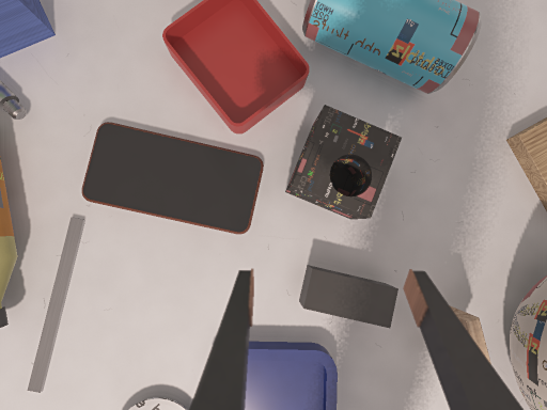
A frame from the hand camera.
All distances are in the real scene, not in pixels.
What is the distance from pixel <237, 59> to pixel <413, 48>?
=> about 5.6 in
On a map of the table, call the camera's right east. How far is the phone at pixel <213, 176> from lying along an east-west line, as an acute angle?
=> about 13°
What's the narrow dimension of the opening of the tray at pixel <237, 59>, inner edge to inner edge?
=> about 3.0 in
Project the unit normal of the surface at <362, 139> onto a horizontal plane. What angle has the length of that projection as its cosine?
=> about 90°
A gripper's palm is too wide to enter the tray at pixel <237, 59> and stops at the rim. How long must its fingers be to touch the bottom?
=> about 0.8 in
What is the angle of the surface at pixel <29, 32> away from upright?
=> about 0°
